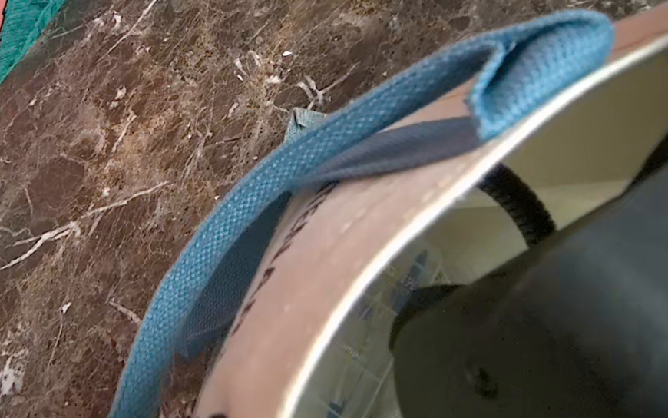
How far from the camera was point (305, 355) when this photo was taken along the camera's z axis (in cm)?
8.6

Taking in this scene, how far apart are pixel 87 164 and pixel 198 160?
4.70 inches

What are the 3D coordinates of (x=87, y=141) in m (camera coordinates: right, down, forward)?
(-0.249, -0.063, 0.482)

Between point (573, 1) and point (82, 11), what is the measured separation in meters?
0.520

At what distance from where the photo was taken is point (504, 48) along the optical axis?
10.5 cm

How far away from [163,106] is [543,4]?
0.352 m

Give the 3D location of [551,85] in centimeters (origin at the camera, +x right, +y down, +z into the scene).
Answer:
(3.6, -2.1, 9.6)

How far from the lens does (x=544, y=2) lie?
0.463 meters

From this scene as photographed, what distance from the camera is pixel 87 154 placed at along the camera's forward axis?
0.474 metres

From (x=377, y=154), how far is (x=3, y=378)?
0.417 m

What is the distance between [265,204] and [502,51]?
0.200 ft

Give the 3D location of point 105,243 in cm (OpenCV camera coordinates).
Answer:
(-20.1, 2.8, 42.9)

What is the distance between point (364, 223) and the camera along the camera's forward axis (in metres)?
0.099

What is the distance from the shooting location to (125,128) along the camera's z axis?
0.480 metres

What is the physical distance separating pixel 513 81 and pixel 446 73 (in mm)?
18

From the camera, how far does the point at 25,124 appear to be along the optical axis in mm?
506

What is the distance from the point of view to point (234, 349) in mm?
104

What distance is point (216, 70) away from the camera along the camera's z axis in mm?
493
